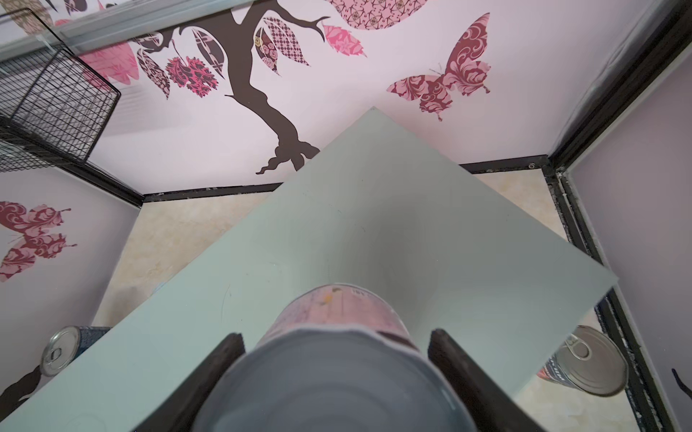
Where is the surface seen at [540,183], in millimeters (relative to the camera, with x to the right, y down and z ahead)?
(435, -42, 514)

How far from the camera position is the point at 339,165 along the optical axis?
0.714 ft

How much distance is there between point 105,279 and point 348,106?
0.848m

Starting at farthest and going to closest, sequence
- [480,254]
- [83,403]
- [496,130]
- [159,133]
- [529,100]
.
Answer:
[159,133] → [496,130] → [529,100] → [83,403] → [480,254]

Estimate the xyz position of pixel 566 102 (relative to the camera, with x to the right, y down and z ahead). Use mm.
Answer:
(438, -181, 460)

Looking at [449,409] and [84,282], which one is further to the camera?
[84,282]

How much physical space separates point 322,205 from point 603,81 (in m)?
0.551

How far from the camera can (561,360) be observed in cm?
31.1

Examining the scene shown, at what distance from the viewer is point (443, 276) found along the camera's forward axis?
160 millimetres

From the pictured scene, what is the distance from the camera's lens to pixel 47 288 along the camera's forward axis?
1.990 feet

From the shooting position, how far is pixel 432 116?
1.660 feet

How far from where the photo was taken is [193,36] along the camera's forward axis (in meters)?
0.389

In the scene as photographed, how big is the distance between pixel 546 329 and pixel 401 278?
0.082 metres

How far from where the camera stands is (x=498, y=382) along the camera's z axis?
132mm

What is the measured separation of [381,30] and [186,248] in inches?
26.24

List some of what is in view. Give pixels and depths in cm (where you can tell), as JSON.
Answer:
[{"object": "pink can", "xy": [339, 317]}, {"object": "grey tabletop", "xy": [373, 224], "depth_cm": 18.6}]

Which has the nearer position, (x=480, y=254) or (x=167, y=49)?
(x=480, y=254)

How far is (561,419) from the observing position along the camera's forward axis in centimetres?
36.2
